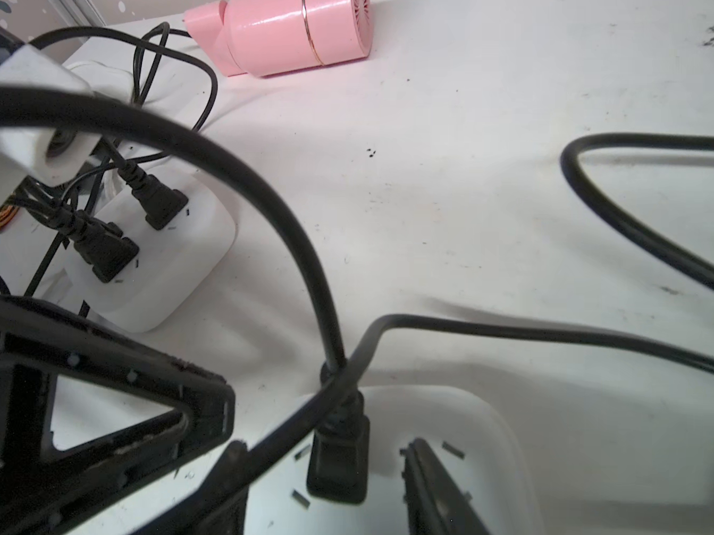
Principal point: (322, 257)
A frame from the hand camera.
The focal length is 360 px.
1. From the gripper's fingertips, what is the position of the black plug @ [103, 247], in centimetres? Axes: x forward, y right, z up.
(11.3, -13.0, 5.4)
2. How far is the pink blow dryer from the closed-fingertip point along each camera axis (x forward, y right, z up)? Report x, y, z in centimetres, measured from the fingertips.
(19.0, -2.5, 22.1)
